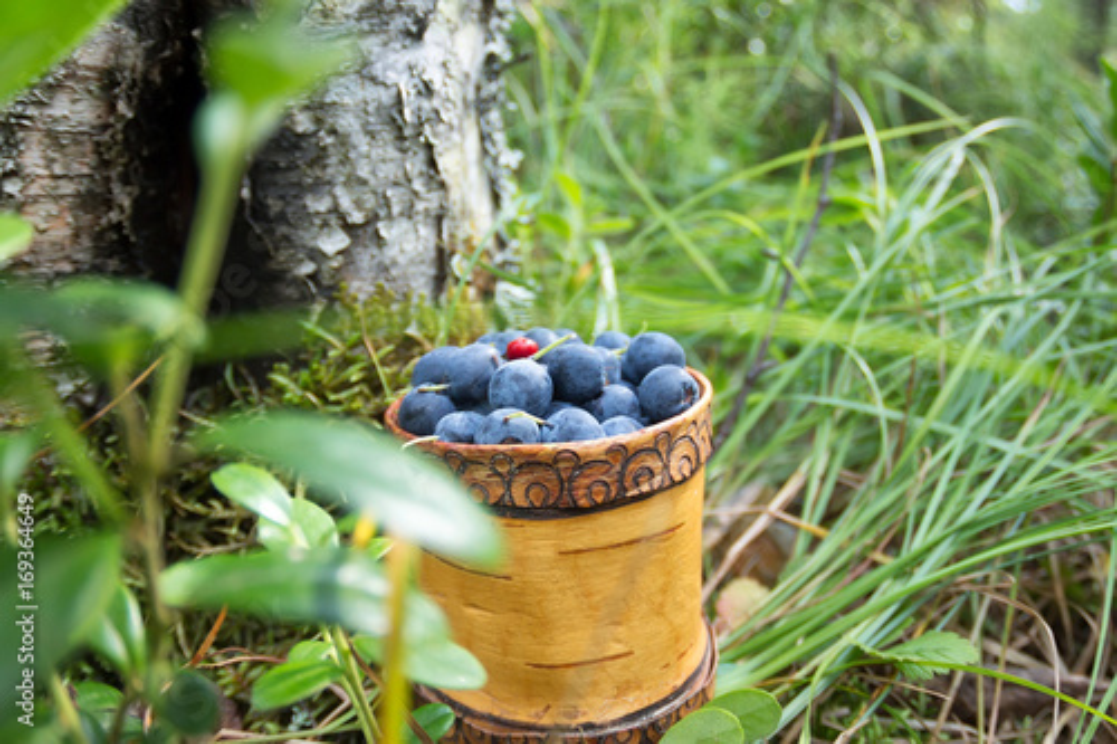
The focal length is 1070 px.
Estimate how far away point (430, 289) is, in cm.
31.9
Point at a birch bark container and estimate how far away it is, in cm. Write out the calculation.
Pixel: (584, 584)
Opposite edges: (543, 740), (691, 369)
Size in pixels = sqrt((691 - 543)^2 + (740 - 369)^2) = 399 px
Actual size ≈ 8.4 cm
Depth = focal length * actual size / size in pixels = 1070 * 8.4 / 399 = 22.5 cm
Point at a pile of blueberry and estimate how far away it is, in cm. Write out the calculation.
Pixel: (546, 387)
Opposite edges: (401, 403), (693, 378)
Size in pixels = sqrt((693 - 401)^2 + (403 - 378)^2) = 293 px
Actual size ≈ 6.4 cm
Depth = focal length * actual size / size in pixels = 1070 * 6.4 / 293 = 23.4 cm
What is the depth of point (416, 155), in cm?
30.3
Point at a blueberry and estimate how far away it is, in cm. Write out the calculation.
Pixel: (508, 430)
Opposite edges: (479, 430), (537, 427)
Size in pixels = sqrt((537 - 479)^2 + (430 - 427)^2) = 58 px
Actual size ≈ 1.2 cm
Depth = focal length * actual size / size in pixels = 1070 * 1.2 / 58 = 22.1 cm
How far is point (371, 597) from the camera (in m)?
0.131
